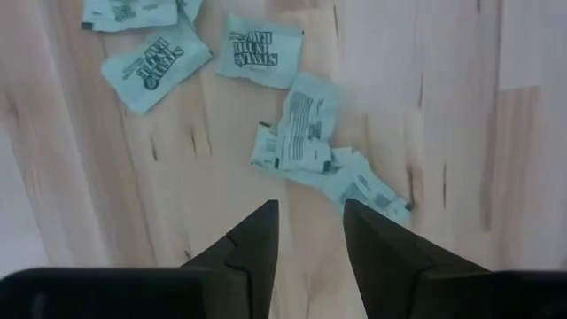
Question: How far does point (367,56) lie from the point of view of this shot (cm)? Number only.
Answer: 17.3

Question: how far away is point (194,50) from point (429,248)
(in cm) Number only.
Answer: 16.1

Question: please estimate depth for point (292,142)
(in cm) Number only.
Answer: 18.4

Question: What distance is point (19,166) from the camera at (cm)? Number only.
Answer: 19.5

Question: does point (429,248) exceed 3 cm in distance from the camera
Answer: yes

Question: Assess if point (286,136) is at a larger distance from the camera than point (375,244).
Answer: yes

